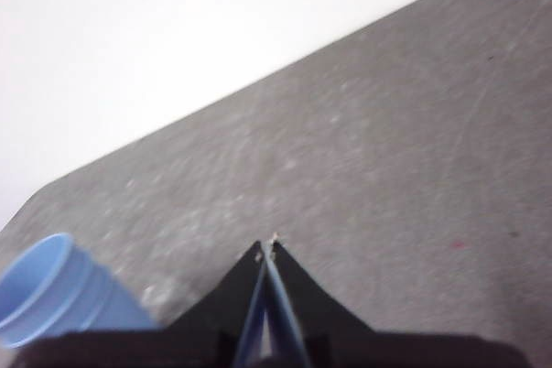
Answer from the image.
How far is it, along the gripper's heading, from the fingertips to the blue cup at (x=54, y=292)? Estimated 11 cm.
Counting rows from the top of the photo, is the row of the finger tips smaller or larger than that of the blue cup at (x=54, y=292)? The row number is smaller for the finger tips.
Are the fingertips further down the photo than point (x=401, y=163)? Yes.
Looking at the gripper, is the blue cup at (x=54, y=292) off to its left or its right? The blue cup at (x=54, y=292)? left.
